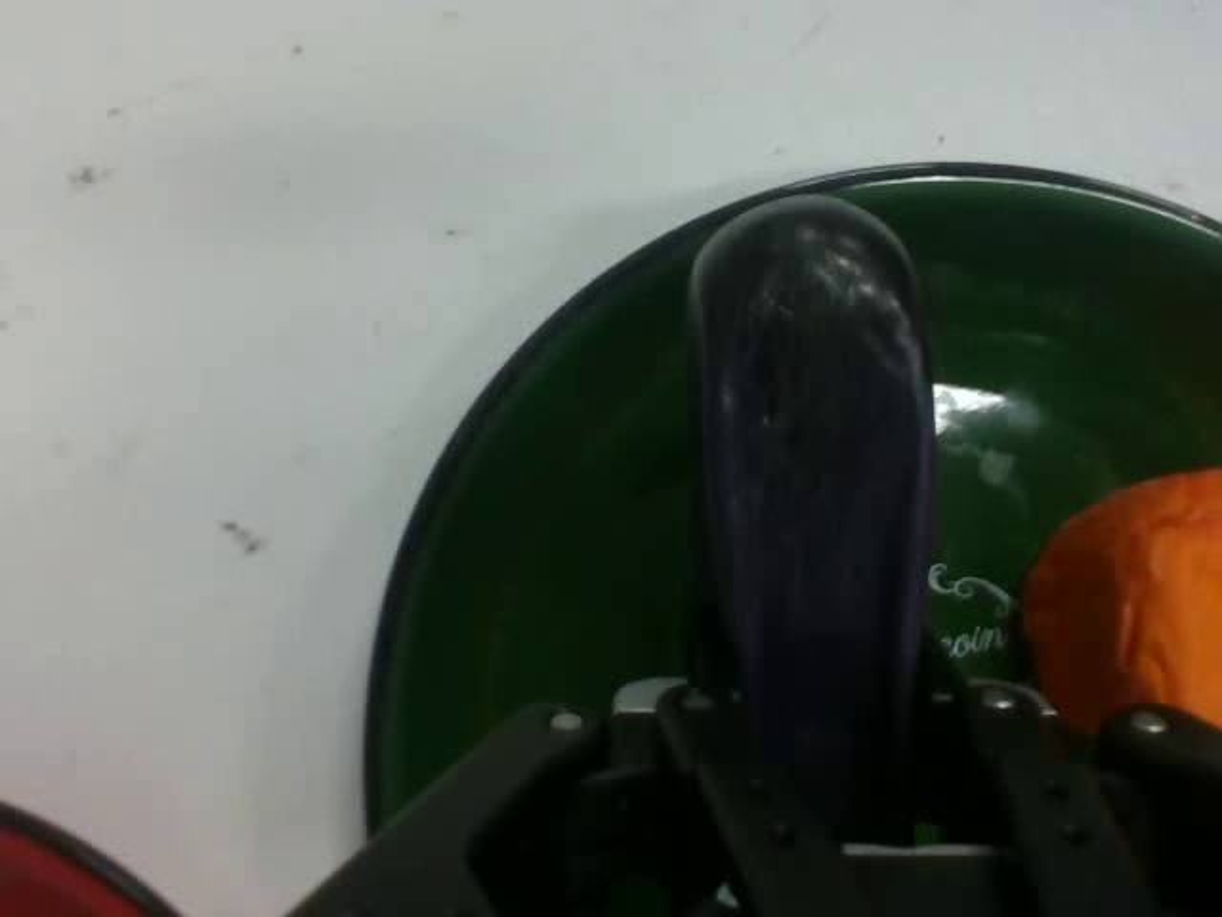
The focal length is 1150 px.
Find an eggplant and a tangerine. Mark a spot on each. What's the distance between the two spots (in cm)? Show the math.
Eggplant: at (820, 518), depth ≈ 15.4 cm
Tangerine: at (1135, 602), depth ≈ 19.9 cm
Difference in the image plane ≈ 6.4 cm
Depth difference = 19.9 - 15.4 = 4.5 cm
Total distance = √(difference in the image plane² + depth difference²) = √(6.4² + 4.5²) = 7.8 cm
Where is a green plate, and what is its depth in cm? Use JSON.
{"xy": [552, 556], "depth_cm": 24.4}
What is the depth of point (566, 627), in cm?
24.3
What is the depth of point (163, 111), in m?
0.29
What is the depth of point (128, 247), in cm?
28.5
